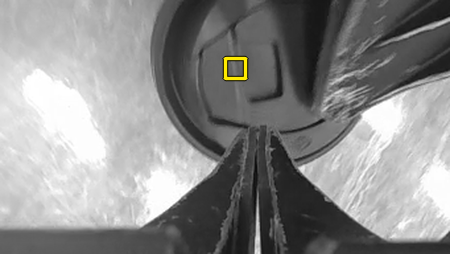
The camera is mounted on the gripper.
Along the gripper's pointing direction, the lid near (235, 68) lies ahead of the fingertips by 3.7 cm.
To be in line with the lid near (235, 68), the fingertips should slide 0.8 cm to the left.
